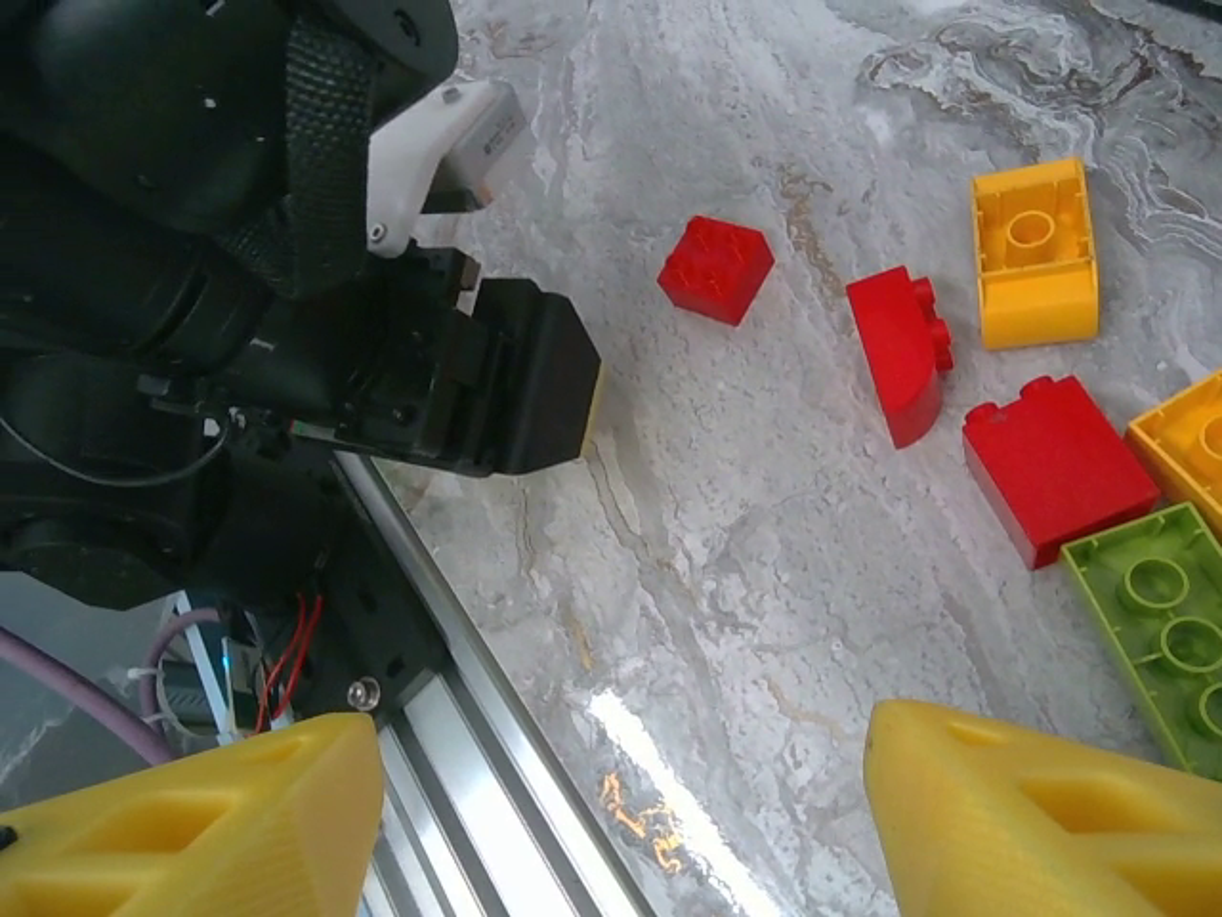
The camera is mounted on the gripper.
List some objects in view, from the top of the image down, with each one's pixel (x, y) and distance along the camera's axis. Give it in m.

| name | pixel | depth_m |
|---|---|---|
| yellow toy brick | [1037, 268] | 0.221 |
| red toy brick | [716, 270] | 0.278 |
| red toy brick | [905, 344] | 0.223 |
| red toy brick | [1049, 463] | 0.195 |
| green toy brick | [1152, 585] | 0.187 |

